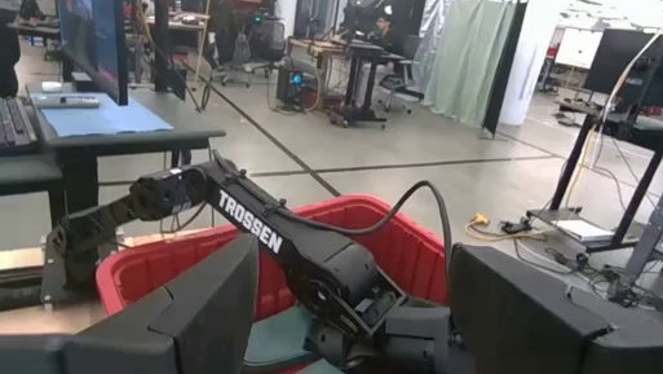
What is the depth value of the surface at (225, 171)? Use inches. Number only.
18.4
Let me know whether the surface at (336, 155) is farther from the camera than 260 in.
No
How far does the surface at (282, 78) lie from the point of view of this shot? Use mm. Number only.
5612
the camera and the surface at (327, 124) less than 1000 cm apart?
Yes
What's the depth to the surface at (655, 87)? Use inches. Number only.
101.0
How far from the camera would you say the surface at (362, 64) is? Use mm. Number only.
5308
